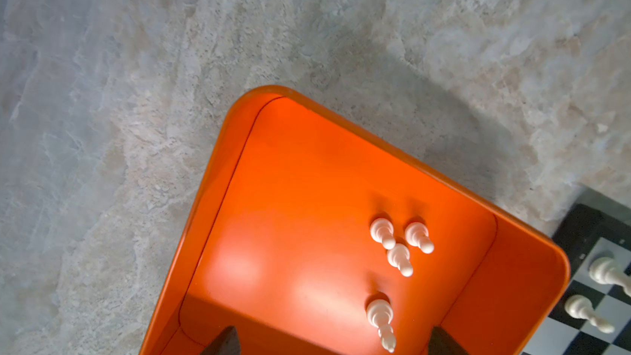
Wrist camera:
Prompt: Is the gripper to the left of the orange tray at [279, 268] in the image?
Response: no

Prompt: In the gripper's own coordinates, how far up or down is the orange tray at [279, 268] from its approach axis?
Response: down by 3.8 cm

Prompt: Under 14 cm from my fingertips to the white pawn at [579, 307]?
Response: no

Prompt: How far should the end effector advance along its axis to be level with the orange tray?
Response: 7.8 cm

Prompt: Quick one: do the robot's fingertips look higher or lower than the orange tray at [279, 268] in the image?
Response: lower

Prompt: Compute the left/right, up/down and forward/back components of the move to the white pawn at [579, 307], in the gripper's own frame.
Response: right by 17.6 cm, down by 6.0 cm and forward by 6.2 cm

